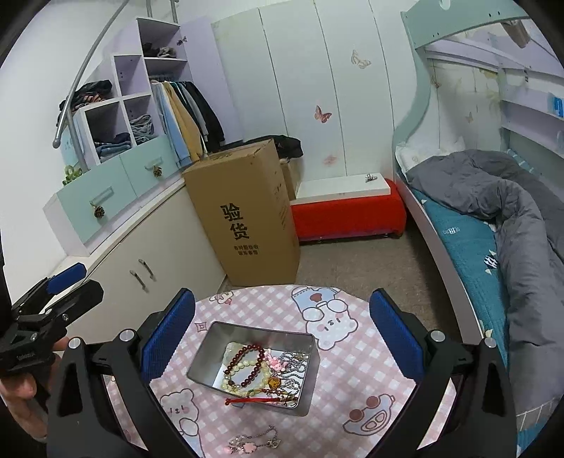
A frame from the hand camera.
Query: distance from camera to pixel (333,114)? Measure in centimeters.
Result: Roughly 135.1 cm from the viewpoint.
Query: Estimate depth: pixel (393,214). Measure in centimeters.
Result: Roughly 130.5 cm from the viewpoint.
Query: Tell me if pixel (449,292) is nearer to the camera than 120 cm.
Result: Yes
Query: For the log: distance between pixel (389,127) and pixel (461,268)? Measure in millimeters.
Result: My estimate is 1136 mm.
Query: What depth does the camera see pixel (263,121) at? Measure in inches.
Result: It's 57.7 in away.
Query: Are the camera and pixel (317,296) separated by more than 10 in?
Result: Yes
